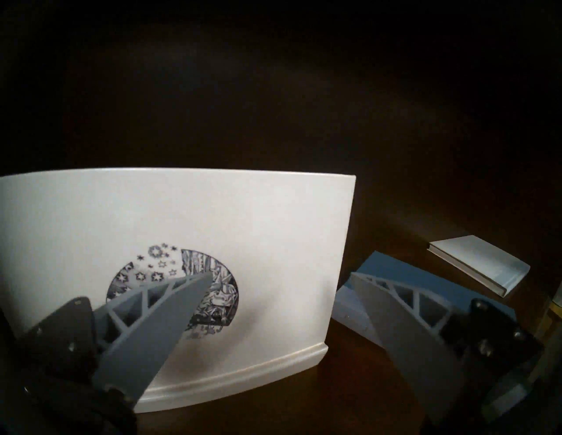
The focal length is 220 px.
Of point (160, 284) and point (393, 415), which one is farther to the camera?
point (393, 415)

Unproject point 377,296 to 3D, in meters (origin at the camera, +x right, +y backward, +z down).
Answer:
(0.041, -0.087, 0.033)

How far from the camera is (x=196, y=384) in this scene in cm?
14.2

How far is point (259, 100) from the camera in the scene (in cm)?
23.3

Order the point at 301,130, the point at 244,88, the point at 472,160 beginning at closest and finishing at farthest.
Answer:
the point at 244,88
the point at 301,130
the point at 472,160

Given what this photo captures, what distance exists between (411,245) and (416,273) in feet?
0.51

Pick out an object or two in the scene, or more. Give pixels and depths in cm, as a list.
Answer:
- white book (477, 261): 39.5 cm

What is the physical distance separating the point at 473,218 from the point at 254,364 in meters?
0.67

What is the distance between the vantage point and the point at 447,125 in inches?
13.78

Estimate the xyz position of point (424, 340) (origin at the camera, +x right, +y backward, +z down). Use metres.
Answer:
(0.046, -0.060, 0.039)

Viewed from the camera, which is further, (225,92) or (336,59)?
(336,59)

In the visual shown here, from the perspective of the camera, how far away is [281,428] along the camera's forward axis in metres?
0.14

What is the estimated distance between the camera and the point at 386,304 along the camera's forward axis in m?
0.08

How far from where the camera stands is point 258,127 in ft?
0.80

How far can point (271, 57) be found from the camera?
0.713 feet

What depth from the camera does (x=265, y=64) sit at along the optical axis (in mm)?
219

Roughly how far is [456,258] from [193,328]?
1.663ft

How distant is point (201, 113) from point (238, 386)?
0.26m
